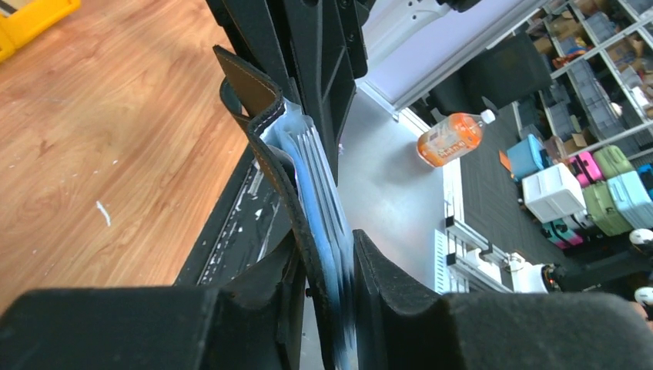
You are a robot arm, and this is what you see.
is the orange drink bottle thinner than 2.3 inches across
nope
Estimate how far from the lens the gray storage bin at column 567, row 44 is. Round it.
approximately 183 inches
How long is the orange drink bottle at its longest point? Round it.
approximately 8 inches
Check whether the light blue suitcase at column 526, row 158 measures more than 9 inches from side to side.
yep
